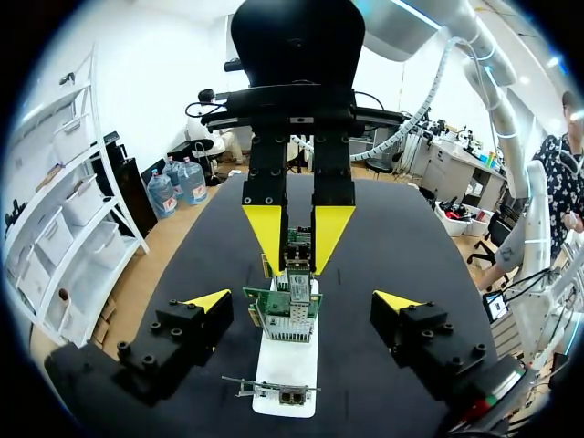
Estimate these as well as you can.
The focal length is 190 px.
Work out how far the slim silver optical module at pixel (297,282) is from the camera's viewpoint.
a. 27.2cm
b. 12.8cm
b. 12.8cm

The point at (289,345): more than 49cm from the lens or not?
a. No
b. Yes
a. No

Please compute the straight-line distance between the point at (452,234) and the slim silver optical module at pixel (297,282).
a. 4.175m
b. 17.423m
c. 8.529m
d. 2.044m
d. 2.044m

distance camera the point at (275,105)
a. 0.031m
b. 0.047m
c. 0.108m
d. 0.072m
c. 0.108m

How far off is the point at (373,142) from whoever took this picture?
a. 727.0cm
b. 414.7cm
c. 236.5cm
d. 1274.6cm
c. 236.5cm

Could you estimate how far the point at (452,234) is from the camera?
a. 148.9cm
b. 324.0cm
a. 148.9cm

